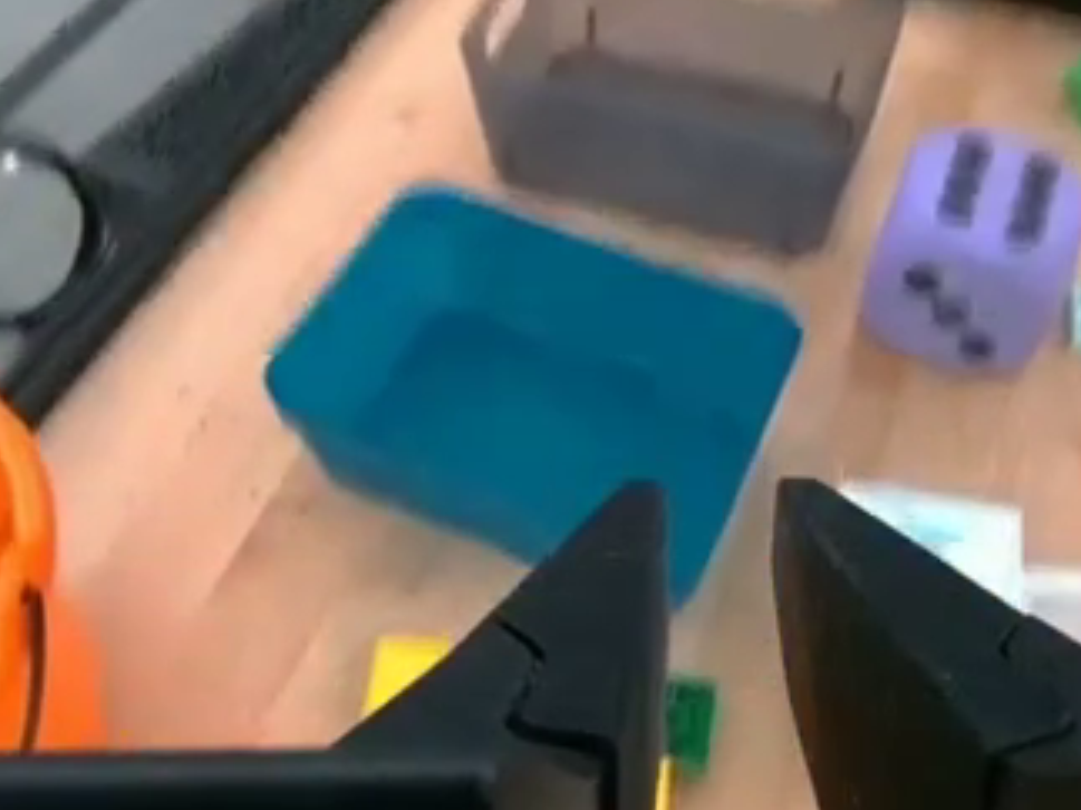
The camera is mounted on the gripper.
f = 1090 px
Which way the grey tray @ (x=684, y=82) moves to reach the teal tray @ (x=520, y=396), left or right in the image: left.
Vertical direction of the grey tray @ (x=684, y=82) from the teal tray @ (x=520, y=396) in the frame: up
